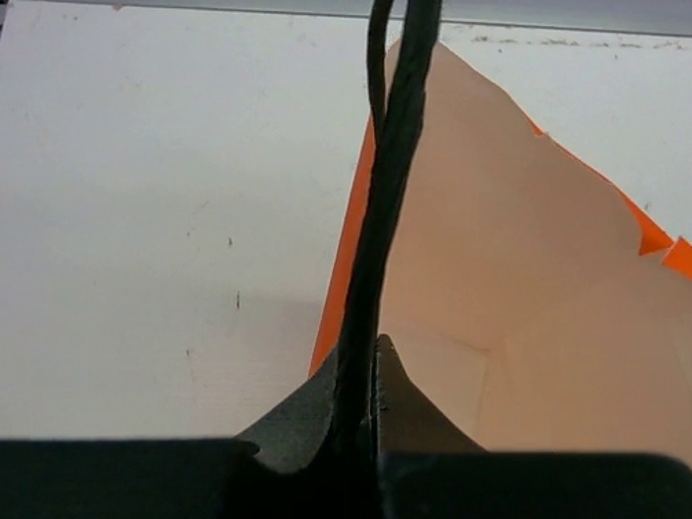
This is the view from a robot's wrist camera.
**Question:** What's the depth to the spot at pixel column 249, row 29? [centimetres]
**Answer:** ~49.7 centimetres

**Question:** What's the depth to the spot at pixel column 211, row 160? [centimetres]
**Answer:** ~45.4 centimetres

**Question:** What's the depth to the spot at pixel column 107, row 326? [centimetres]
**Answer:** ~40.9 centimetres

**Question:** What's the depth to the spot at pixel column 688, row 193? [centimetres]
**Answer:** ~45.2 centimetres

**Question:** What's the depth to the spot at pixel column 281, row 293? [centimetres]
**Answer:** ~41.8 centimetres

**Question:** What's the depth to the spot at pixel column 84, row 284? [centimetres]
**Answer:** ~41.9 centimetres

